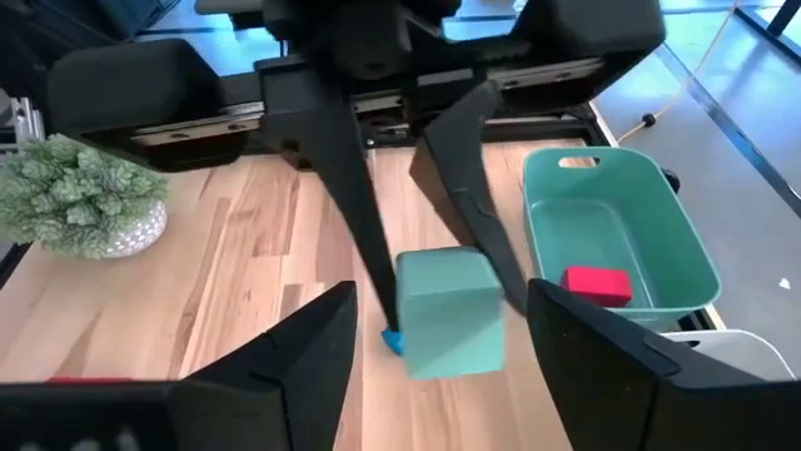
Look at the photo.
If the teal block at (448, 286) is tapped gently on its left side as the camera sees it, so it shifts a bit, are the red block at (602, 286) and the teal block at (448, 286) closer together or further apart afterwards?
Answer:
closer together
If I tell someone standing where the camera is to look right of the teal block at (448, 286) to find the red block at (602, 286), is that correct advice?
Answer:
yes
